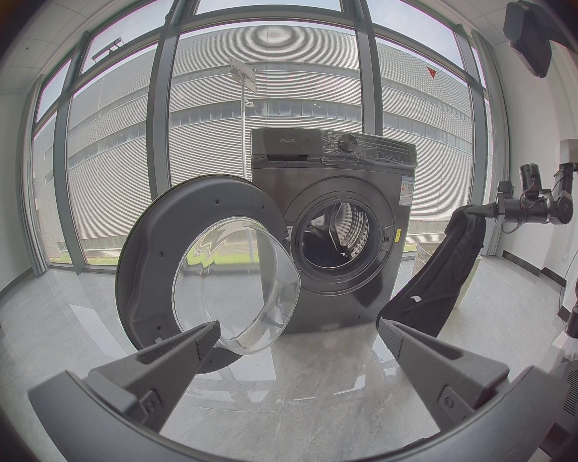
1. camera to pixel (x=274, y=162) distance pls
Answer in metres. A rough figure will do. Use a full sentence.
Along the camera's viewing axis, pixel (x=274, y=162) is 0.48 m out.
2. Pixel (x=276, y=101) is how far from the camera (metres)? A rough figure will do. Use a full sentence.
In this image, the depth of pixel (x=276, y=101) is roughly 0.97 m.
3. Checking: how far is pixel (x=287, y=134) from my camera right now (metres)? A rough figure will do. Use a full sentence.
The estimated depth of pixel (x=287, y=134) from the camera is 0.46 m.
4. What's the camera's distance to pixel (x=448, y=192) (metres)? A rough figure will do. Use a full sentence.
The distance from the camera to pixel (x=448, y=192) comes out to 1.26 m.
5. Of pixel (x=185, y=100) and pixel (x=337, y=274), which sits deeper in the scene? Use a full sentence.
Checking pixel (x=185, y=100) against pixel (x=337, y=274), the farther from the camera turns out to be pixel (x=185, y=100).
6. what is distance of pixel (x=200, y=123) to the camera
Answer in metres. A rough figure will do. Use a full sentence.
In this image, the depth of pixel (x=200, y=123) is roughly 0.98 m.
